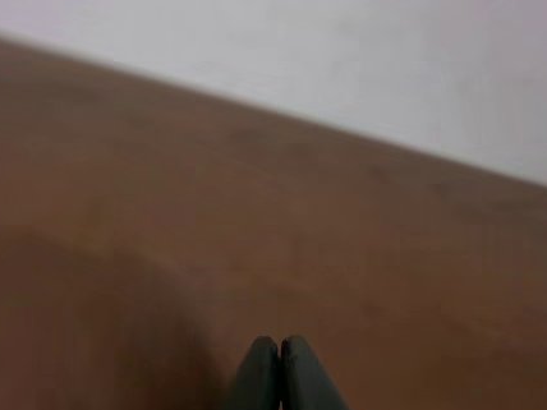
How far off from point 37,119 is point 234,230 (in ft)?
0.859

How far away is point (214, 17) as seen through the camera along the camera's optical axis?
1.871ft

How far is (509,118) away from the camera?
626 mm

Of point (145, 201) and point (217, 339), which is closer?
point (217, 339)

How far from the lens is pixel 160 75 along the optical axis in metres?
0.627

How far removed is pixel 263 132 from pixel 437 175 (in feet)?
0.871

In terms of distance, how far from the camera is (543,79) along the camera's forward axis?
0.585 metres

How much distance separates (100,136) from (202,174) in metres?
0.125

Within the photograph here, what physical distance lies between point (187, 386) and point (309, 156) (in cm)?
35.4

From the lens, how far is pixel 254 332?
324 millimetres

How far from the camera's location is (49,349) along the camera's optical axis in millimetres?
273

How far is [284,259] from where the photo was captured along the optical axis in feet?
1.293

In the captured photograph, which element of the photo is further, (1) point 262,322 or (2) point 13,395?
(1) point 262,322

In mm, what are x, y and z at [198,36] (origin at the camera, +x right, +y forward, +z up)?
(-105, 589, 238)

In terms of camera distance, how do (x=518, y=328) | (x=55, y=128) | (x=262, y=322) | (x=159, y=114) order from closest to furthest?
(x=262, y=322) → (x=518, y=328) → (x=55, y=128) → (x=159, y=114)

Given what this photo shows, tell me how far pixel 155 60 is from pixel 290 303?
437mm

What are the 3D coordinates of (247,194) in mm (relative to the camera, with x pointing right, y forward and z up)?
(-29, 458, 11)

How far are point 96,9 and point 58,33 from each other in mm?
73

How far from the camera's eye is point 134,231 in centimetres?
37.3

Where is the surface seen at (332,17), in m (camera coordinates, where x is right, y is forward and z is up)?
(0.080, 0.559, 0.253)

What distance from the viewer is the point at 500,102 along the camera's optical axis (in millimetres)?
612

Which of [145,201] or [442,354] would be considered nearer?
[442,354]

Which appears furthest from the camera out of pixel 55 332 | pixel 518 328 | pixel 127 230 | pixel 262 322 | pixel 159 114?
pixel 159 114
